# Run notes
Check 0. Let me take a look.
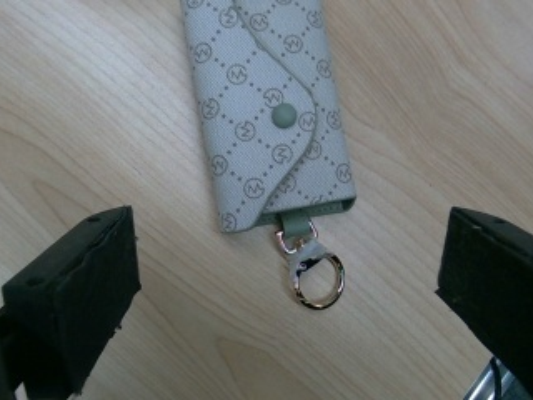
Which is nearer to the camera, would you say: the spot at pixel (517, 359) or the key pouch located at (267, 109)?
the spot at pixel (517, 359)

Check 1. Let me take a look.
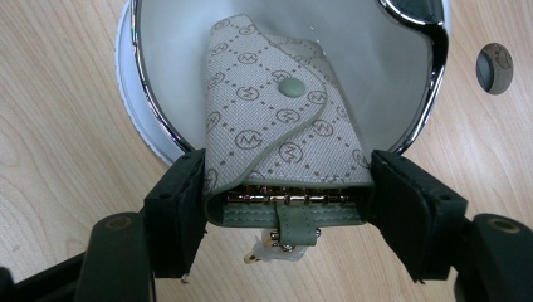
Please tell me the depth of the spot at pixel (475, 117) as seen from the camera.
25.7 centimetres

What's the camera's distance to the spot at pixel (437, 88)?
10.8 centimetres

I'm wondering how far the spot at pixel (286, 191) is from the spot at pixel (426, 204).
3.9 centimetres

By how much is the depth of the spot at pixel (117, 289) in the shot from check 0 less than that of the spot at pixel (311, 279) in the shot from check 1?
13.3 centimetres

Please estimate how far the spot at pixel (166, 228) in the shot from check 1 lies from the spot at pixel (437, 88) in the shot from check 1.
11.0 centimetres

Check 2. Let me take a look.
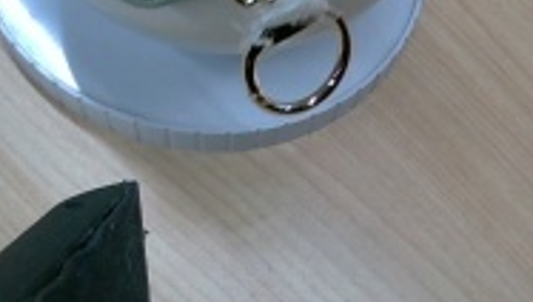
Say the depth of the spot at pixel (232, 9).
14.3 centimetres

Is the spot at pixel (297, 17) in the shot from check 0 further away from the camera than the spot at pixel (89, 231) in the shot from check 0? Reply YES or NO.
YES

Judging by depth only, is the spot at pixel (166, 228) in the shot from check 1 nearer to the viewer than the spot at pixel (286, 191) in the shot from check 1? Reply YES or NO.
YES

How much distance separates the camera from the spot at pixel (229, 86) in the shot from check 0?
15.0 centimetres

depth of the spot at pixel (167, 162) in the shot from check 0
16.7 centimetres

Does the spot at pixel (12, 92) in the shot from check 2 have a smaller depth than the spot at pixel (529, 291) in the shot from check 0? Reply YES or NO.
NO

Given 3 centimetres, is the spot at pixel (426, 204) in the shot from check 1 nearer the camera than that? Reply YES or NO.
NO

